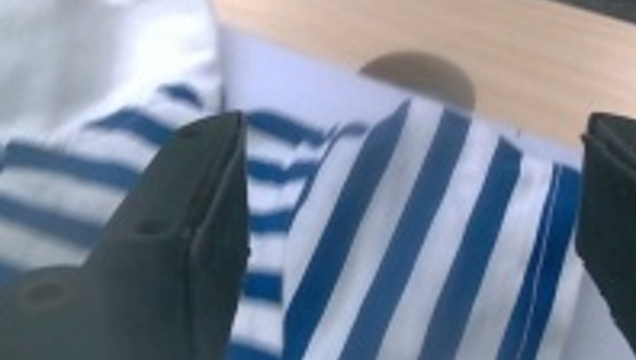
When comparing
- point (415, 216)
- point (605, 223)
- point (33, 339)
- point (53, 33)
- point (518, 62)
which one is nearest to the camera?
point (33, 339)

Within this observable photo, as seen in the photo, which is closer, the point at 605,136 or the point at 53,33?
the point at 605,136

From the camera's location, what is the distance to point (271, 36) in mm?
300

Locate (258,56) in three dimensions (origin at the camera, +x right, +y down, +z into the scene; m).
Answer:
(-0.022, -0.047, 0.260)

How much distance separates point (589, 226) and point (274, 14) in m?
0.234

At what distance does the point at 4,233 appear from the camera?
20.9cm

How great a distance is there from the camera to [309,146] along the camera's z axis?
0.726 feet

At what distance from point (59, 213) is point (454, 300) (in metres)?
0.117

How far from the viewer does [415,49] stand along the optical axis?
0.290 metres

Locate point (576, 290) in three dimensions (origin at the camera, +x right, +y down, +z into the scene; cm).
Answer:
(6.9, 2.9, 18.6)

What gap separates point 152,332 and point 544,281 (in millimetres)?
136

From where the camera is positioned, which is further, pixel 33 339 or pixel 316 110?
pixel 316 110

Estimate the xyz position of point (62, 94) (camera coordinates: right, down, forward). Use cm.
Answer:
(-8.3, -2.8, 23.0)

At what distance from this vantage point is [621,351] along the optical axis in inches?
7.17

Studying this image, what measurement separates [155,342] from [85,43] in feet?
0.614

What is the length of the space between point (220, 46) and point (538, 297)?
0.143 metres

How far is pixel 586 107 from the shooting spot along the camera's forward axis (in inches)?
10.48

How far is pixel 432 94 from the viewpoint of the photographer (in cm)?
27.4

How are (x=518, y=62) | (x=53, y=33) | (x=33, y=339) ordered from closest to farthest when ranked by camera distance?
(x=33, y=339)
(x=53, y=33)
(x=518, y=62)

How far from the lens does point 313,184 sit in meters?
0.201

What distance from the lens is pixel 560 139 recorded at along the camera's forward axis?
257 millimetres

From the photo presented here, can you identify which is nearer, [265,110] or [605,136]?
[605,136]
